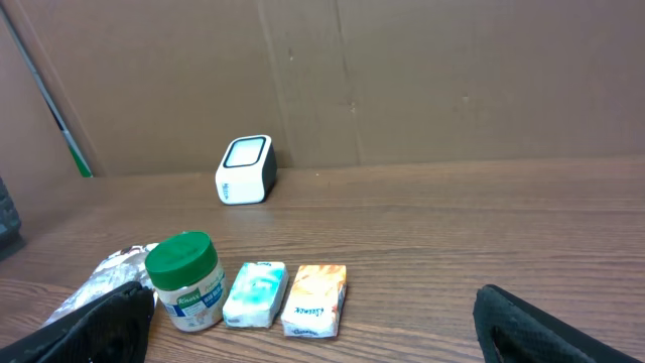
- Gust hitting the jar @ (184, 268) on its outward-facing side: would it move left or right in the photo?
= right
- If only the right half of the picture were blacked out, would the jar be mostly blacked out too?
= no
